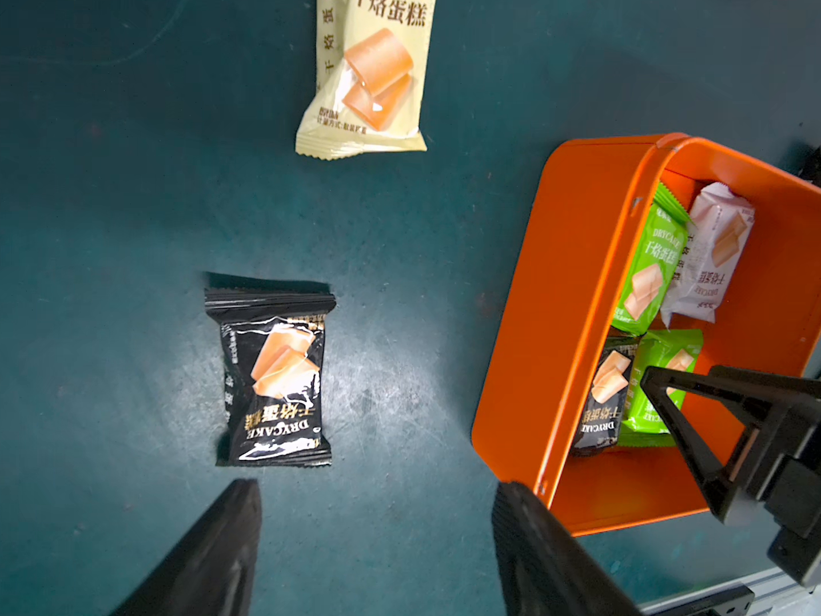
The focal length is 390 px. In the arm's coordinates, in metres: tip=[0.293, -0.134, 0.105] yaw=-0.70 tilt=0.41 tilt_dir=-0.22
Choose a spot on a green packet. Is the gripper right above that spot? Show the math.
Green packet: pixel (657, 256)
Going straight down, the gripper lands at: (314, 363)
Error right in the image ≈ 0.200 m
Error up in the image ≈ 0.028 m
Image right, in the arm's axes = (cos(yaw), sin(yaw)) = (cos(-0.70), sin(-0.70)) = (0.765, -0.644)
Image up, in the arm's axes = (-sin(yaw), cos(yaw)) = (0.644, 0.765)
Move = error right × image right + error up × image up = 0.200 × (0.765, -0.644) + 0.028 × (0.644, 0.765) = (0.171, -0.107) m
Goal = tip + move = (0.293, -0.134) + (0.171, -0.107) = (0.464, -0.241) m
Distance to move = √(0.171² + (-0.107)²) = 0.202 m
Lined up (within 0.02 m)? 0.202 ≥ 0.02, so no
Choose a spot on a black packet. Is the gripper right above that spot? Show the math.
Black packet: pixel (272, 322)
Going straight down, the gripper lands at: (314, 363)
Error right in the image ≈ -0.016 m
Error up in the image ≈ 0.019 m
Image right, in the arm's axes = (cos(yaw), sin(yaw)) = (cos(-0.70), sin(-0.70)) = (0.765, -0.644)
Image up, in the arm's axes = (-sin(yaw), cos(yaw)) = (0.644, 0.765)
Move = error right × image right + error up × image up = -0.016 × (0.765, -0.644) + 0.019 × (0.644, 0.765) = (0.000, 0.025) m
Goal = tip + move = (0.293, -0.134) + (0.000, 0.025) = (0.293, -0.109) m
Distance to move = √(0.000² + 0.025²) = 0.025 m
Lined up (within 0.02 m)? 0.025 ≥ 0.02, so no
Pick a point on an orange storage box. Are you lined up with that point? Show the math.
Orange storage box: pixel (626, 487)
Going straight down, the gripper lands at: (314, 363)
Error right in the image ≈ 0.184 m
Error up in the image ≈ -0.104 m
Image right, in the arm's axes = (cos(yaw), sin(yaw)) = (cos(-0.70), sin(-0.70)) = (0.765, -0.644)
Image up, in the arm's axes = (-sin(yaw), cos(yaw)) = (0.644, 0.765)
Move = error right × image right + error up × image up = 0.184 × (0.765, -0.644) + (-0.104) × (0.644, 0.765) = (0.074, -0.198) m
Goal = tip + move = (0.293, -0.134) + (0.074, -0.198) = (0.367, -0.332) m
Distance to move = √(0.074² + (-0.198)²) = 0.211 m
Lined up (within 0.02 m)? 0.211 ≥ 0.02, so no
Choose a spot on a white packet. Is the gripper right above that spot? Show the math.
White packet: pixel (722, 215)
Going straight down, the gripper lands at: (314, 363)
Error right in the image ≈ 0.246 m
Error up in the image ≈ 0.048 m
Image right, in the arm's axes = (cos(yaw), sin(yaw)) = (cos(-0.70), sin(-0.70)) = (0.765, -0.644)
Image up, in the arm's axes = (-sin(yaw), cos(yaw)) = (0.644, 0.765)
Move = error right × image right + error up × image up = 0.246 × (0.765, -0.644) + 0.048 × (0.644, 0.765) = (0.219, -0.122) m
Goal = tip + move = (0.293, -0.134) + (0.219, -0.122) = (0.512, -0.256) m
Distance to move = √(0.219² + (-0.122)²) = 0.251 m
Lined up (within 0.02 m)? 0.251 ≥ 0.02, so no
